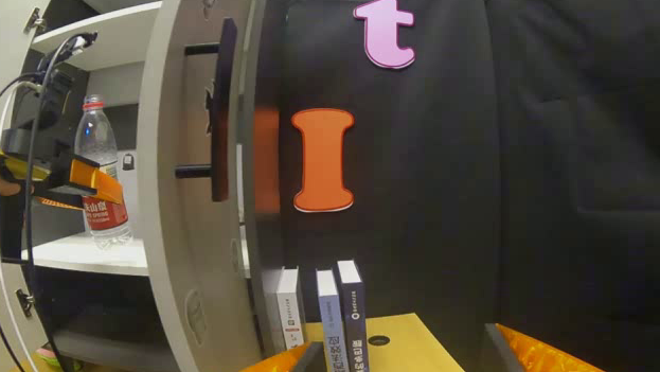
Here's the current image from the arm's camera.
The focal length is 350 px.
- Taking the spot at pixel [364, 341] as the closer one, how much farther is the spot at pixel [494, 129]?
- 378 millimetres
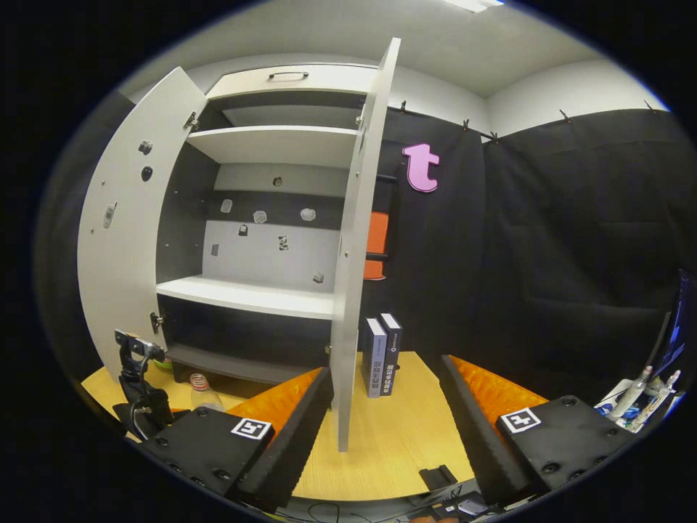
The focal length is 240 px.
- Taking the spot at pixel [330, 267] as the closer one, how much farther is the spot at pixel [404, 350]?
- 212 millimetres
